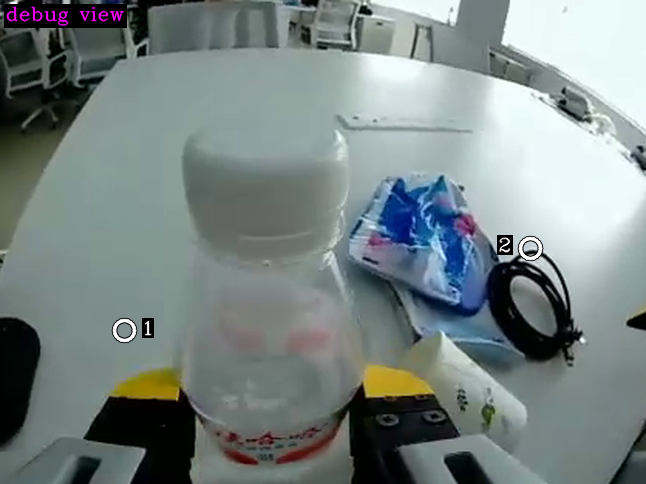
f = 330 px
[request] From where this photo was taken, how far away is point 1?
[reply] 19.2 cm
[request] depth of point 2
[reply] 33.7 cm
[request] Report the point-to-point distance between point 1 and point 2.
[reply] 41.9 cm
